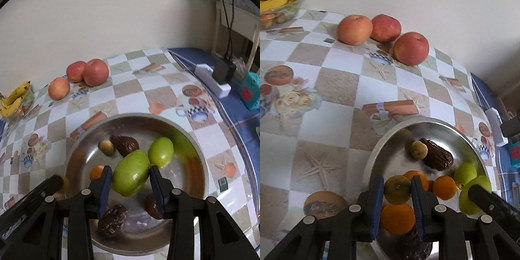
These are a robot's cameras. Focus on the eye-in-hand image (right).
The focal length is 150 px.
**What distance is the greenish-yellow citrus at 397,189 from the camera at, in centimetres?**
~12.0cm

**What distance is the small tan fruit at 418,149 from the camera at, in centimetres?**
~20.5cm

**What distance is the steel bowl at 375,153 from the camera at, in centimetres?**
~15.6cm

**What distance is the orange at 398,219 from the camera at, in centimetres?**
~14.1cm

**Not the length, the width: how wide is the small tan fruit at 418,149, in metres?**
~0.026m

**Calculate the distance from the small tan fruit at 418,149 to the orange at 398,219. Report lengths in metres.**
~0.098m

